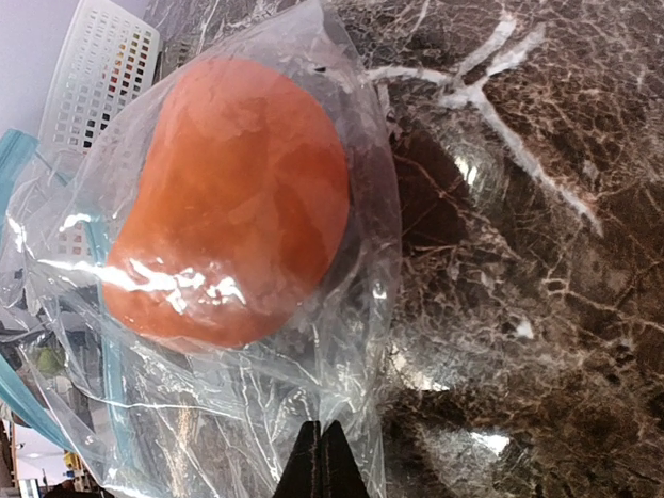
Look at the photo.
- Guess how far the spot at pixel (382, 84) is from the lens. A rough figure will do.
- About 104 millimeters.
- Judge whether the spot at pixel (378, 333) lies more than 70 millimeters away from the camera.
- Yes.
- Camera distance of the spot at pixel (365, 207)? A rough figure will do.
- About 96 millimeters.
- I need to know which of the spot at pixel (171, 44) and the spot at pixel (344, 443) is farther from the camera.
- The spot at pixel (171, 44).
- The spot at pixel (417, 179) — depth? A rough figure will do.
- About 94 millimeters.
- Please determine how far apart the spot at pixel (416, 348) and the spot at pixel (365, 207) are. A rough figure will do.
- About 39 millimeters.
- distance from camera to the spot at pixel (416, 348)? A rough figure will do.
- About 91 millimeters.
